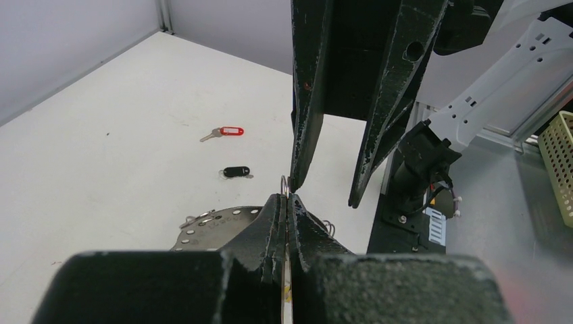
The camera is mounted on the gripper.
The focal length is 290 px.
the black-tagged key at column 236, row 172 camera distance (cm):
52.7
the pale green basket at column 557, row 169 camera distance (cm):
60.1
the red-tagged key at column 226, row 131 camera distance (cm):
59.3
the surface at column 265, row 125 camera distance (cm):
62.4
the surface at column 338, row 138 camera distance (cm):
62.6
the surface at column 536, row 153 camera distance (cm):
67.9
